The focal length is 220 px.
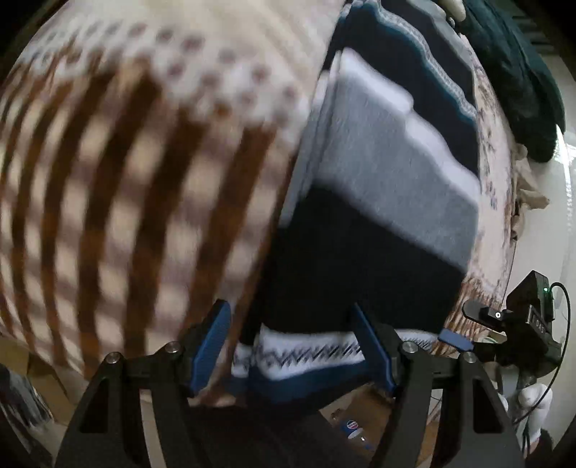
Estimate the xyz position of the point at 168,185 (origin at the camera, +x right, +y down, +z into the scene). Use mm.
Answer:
(-56, -27, 89)

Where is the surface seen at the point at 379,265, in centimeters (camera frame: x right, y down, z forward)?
(6.4, 1.5, 14.7)

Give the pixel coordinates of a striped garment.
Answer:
[378, 187]

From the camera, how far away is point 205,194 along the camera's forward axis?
9.8cm

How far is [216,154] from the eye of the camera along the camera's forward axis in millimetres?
96

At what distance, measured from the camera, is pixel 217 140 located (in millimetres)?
95

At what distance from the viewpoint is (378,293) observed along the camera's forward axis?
5.94 inches

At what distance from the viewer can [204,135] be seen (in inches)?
3.57

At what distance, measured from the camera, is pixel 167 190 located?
8.9cm

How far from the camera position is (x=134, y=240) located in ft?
0.28

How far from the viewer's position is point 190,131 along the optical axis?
87 mm

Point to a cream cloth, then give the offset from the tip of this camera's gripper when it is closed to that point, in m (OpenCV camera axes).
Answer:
[126, 162], offset (-0.075, -0.073, -0.054)

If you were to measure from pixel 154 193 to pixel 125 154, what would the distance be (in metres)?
0.03
